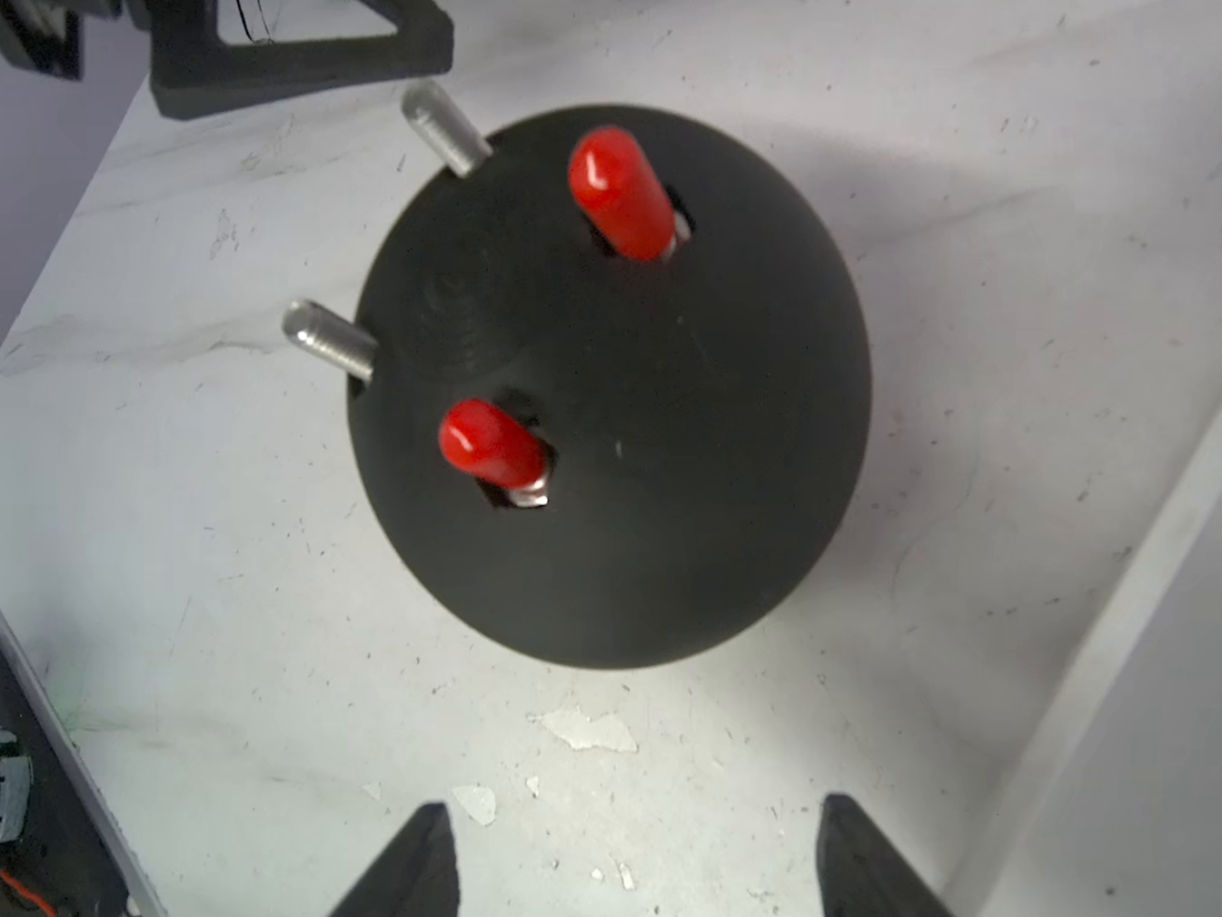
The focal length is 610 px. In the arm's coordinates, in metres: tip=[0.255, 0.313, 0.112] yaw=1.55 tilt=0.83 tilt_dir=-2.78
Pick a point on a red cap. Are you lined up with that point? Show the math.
Red cap: pixel (617, 192)
Spot straight below the gripper: (753, 764)
Offset right in the image ≈ 0.012 m, ignoring height (the point only appears left of the landing spot because of the viewpoint)
Offset up in the image ≈ 0.080 m
Image right, in the arm's axes = (cos(yaw), sin(yaw)) = (cos(1.55), sin(1.55)) = (0.021, 1.000)
Image up, in the arm's axes = (-sin(yaw), cos(yaw)) = (-1.000, 0.021)
Move = offset right × image right + offset up × image up = 0.012 × (0.021, 1.000) + 0.080 × (-1.000, 0.021) = (-0.080, 0.014) m
New position = tip + move = (0.255, 0.313) + (-0.080, 0.014) = (0.175, 0.327) m
Length of the move = √((-0.080)² + 0.014²) = 0.081 m
Lined up (within 0.02 m)? 0.081 ≥ 0.02, so no
